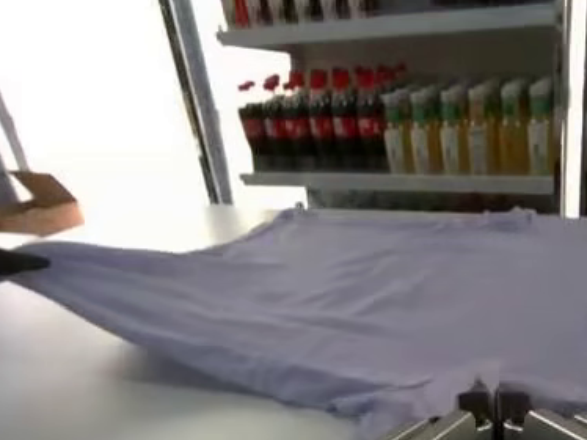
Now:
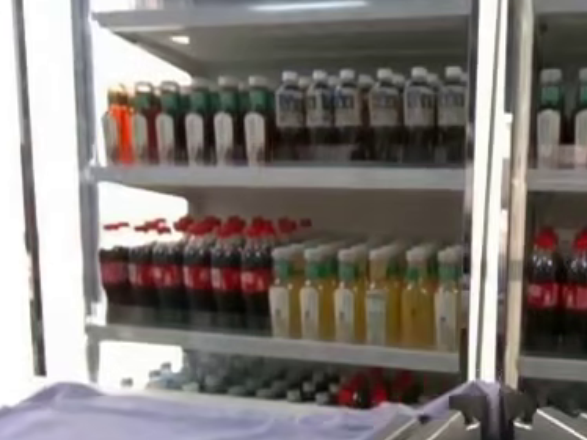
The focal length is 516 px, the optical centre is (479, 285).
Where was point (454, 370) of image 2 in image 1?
[548, 191]
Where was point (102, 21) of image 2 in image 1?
out of view
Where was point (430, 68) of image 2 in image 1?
out of view
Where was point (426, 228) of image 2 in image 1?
[511, 63]
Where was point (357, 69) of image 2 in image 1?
out of view
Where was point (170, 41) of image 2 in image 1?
out of view
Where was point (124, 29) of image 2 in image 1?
out of view
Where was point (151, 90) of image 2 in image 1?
out of view
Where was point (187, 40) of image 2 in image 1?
out of view
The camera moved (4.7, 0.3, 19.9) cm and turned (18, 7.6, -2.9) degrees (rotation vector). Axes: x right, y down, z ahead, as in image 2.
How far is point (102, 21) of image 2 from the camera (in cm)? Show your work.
Same point in image 1: out of view, so can't triangulate
Depth by eye ≈ 116.1 cm
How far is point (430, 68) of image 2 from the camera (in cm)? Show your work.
Same point in image 1: out of view, so can't triangulate
Depth by eye ≈ 126.8 cm
